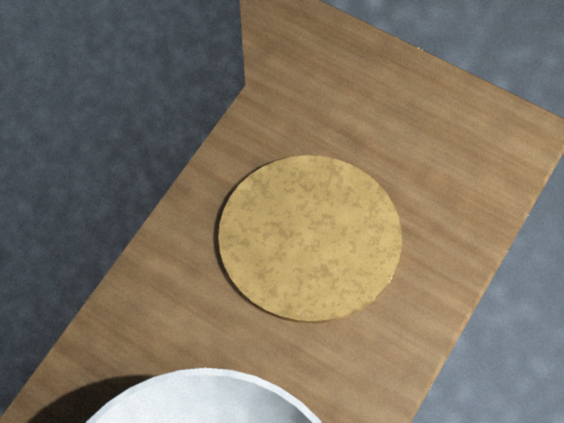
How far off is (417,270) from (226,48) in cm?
15.6

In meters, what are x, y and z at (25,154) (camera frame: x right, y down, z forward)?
(-0.098, -0.022, 0.326)

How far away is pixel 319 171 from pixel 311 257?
0.05 metres

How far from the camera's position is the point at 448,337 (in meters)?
0.43

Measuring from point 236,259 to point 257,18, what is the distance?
166 mm

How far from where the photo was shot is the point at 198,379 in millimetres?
386

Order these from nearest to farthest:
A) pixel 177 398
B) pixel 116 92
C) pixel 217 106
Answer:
1. pixel 116 92
2. pixel 177 398
3. pixel 217 106

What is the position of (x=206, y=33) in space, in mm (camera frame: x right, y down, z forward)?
(-37, -89, 423)

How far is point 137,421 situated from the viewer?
390 millimetres

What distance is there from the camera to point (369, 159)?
19.01 inches

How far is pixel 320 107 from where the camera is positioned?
0.50 metres

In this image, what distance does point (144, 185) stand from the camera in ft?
1.45

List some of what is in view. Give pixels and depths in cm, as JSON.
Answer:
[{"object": "coaster", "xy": [310, 239], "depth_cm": 45.6}]

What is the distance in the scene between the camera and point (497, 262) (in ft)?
1.49

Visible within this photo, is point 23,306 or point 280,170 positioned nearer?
point 23,306

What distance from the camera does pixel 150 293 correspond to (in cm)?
44.6

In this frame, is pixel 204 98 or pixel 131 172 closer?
pixel 131 172

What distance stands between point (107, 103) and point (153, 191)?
99mm
